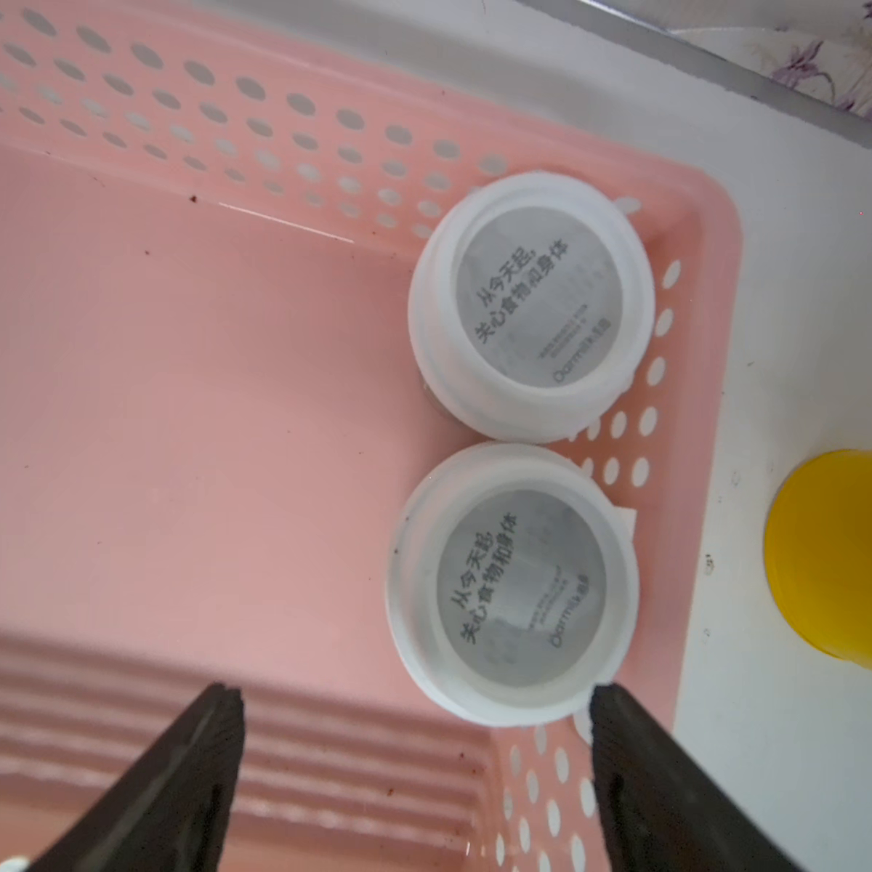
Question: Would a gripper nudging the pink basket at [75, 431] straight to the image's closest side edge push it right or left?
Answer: left

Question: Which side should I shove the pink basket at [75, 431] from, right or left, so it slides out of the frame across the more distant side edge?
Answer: left

